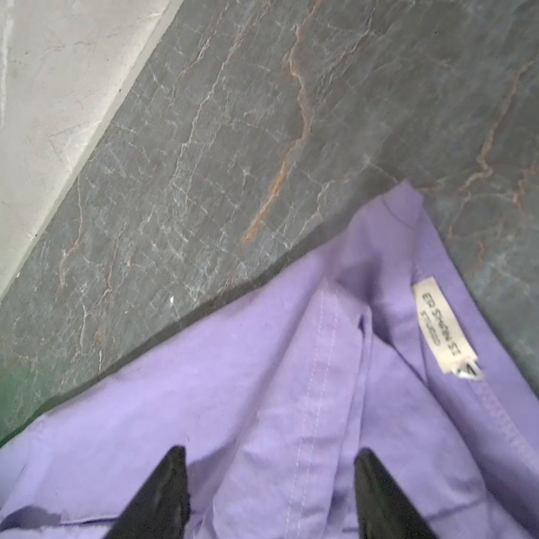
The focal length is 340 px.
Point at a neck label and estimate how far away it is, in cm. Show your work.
Location: (446, 325)
Edge pixels: (426, 342), (459, 325)
Apparent size = √((459 − 426)² + (342 − 325)²) = 37 px
True size ≈ 1.7 cm
Depth = focal length × true size ÷ apparent size = 340 × 1.7 ÷ 37 = 15.6 cm
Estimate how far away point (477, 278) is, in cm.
15.3
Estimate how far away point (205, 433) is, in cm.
24.4
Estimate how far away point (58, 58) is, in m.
0.271
